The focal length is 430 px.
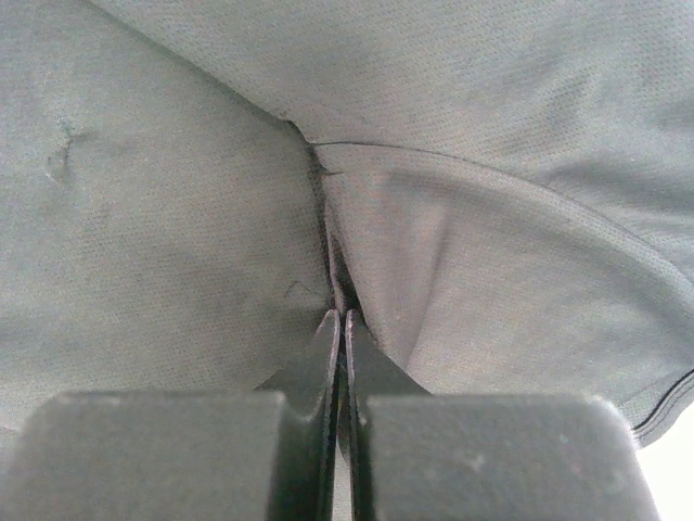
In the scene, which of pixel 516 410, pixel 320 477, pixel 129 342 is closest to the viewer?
pixel 516 410

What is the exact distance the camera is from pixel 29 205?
5.14 inches

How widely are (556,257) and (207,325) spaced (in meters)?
0.129

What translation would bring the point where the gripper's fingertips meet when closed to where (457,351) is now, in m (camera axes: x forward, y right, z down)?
(0.017, 0.044, 0.014)

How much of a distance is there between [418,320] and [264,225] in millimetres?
66

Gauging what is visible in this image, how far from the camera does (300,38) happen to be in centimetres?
12.1

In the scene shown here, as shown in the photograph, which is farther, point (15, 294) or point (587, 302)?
point (587, 302)

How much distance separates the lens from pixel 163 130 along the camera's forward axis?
0.128m

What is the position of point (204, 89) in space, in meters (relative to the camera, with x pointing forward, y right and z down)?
(0.126, -0.043, -0.052)

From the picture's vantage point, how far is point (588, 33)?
130mm

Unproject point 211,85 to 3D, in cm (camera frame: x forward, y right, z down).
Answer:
(12.6, -4.0, -5.4)

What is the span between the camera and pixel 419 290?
0.501ft

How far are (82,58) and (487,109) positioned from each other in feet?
0.393

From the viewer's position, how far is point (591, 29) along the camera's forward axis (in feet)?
0.427

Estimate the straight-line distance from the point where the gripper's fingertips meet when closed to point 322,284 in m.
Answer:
0.015

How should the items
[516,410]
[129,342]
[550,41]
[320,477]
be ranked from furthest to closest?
1. [129,342]
2. [550,41]
3. [320,477]
4. [516,410]

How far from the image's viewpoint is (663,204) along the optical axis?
0.153 m

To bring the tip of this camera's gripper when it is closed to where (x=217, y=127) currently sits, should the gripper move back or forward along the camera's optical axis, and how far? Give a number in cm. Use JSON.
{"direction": "back", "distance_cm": 1.9}

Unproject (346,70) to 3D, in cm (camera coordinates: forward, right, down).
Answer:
(12.6, 0.0, -5.8)

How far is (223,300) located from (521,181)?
10.9cm

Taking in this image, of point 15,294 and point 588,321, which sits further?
point 588,321

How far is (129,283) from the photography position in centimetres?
14.3

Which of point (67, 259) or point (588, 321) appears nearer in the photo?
point (67, 259)

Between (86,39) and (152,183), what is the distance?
1.64 inches

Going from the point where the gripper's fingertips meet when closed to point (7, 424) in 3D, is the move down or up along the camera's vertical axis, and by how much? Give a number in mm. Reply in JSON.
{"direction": "down", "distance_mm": 39}

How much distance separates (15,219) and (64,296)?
0.028 metres

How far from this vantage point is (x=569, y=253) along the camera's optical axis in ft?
0.508
